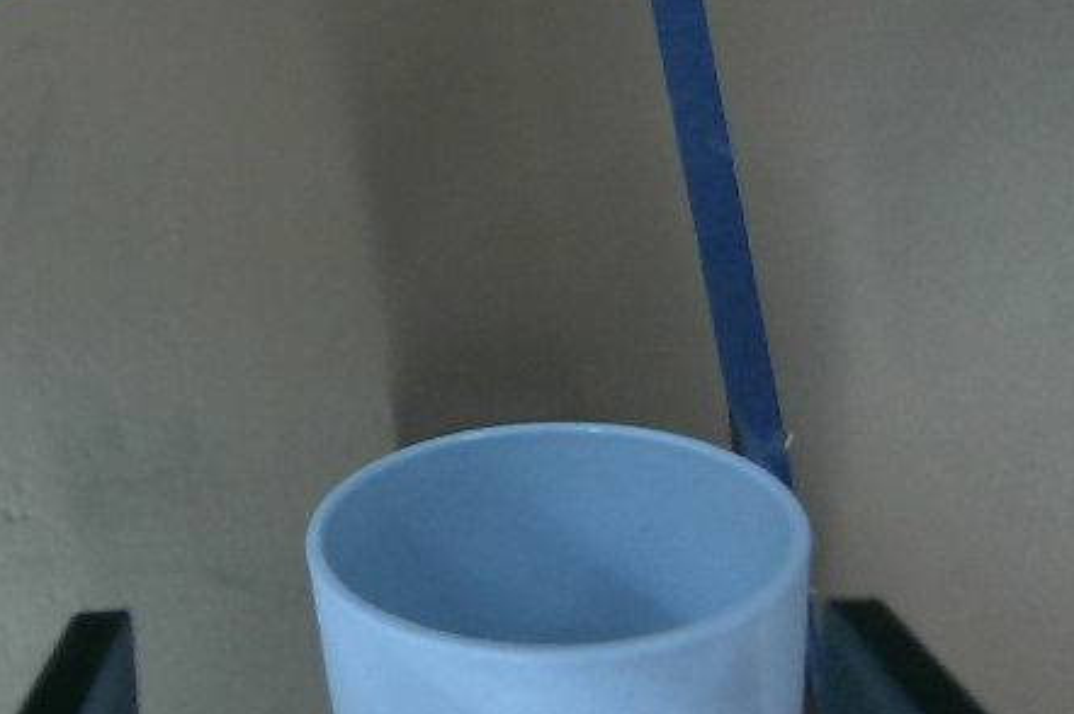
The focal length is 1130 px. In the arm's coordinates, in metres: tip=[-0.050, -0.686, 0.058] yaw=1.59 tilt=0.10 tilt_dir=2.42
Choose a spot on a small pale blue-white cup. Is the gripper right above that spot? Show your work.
Small pale blue-white cup: at (557, 676)
Spot straight below the gripper: (470, 630)
Offset right in the image ≈ 0.009 m
Offset up in the image ≈ 0.000 m
Image right, in the arm's axes = (cos(yaw), sin(yaw)) = (cos(1.59), sin(1.59)) = (-0.019, 1.000)
Image up, in the arm's axes = (-sin(yaw), cos(yaw)) = (-1.000, -0.019)
Move = offset right · image right + offset up · image up = 0.009 · (-0.019, 1.000) + 0.000 · (-1.000, -0.019) = (0.000, 0.009) m
Goal = tip + move = (-0.050, -0.686) + (0.000, 0.009) = (-0.050, -0.677) m
Length of the move = √(0.000² + 0.009²) = 0.009 m
Lined up (within 0.02 m)? 0.009 < 0.02, so yes
